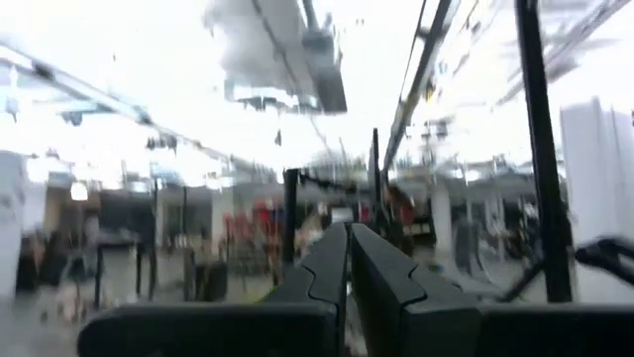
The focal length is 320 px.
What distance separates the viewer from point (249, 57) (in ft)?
11.076

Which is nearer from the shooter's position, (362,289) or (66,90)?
(362,289)

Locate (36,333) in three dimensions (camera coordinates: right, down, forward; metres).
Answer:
(-2.534, 1.357, 2.841)

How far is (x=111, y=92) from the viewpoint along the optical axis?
381.3 centimetres

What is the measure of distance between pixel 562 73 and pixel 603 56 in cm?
27.5

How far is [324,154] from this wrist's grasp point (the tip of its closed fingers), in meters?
4.430

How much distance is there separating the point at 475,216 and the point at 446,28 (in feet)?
6.788

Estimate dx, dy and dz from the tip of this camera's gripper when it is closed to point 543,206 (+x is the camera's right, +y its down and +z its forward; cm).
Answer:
(45.3, 3.3, 54.9)

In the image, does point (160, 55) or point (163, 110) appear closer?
point (160, 55)

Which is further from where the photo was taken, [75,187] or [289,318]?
[75,187]

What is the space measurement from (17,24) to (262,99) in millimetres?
2389

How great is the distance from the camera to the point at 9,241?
3693 mm

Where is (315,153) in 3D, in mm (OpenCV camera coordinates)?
(-62, -399, 4520)

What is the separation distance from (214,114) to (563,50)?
3.713 metres

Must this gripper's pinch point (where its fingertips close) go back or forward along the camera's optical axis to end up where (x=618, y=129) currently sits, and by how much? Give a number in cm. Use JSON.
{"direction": "forward", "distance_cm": 229.2}

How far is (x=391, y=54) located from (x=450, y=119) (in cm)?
120.7

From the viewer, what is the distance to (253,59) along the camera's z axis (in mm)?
3402

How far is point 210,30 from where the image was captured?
3077mm

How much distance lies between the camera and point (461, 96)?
3.601 m

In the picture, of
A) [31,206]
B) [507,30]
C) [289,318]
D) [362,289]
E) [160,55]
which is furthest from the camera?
[31,206]

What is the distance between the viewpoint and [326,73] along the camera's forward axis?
3.563m

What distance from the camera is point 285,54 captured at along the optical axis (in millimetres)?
3347

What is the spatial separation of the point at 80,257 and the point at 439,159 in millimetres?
4594

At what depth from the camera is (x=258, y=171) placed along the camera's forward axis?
4.507 meters

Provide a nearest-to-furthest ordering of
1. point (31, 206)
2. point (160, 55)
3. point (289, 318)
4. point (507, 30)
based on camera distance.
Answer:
point (289, 318) → point (507, 30) → point (160, 55) → point (31, 206)

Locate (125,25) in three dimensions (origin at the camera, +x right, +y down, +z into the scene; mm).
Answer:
(-1860, -1493, 3034)

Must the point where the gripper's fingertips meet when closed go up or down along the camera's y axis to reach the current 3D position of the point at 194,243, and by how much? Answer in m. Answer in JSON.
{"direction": "down", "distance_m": 0.778}
